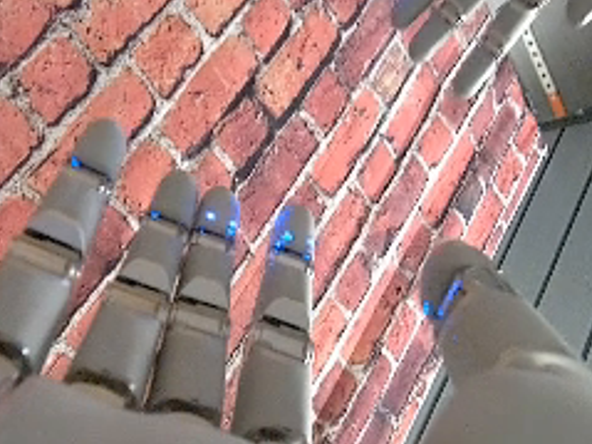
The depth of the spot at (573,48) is 221.4 centimeters.
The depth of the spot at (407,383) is 93.8 centimeters.
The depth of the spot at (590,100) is 231.1 centimeters.
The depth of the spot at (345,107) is 88.4 centimeters.
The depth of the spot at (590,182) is 209.1 centimeters.
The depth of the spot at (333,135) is 86.4 centimeters.
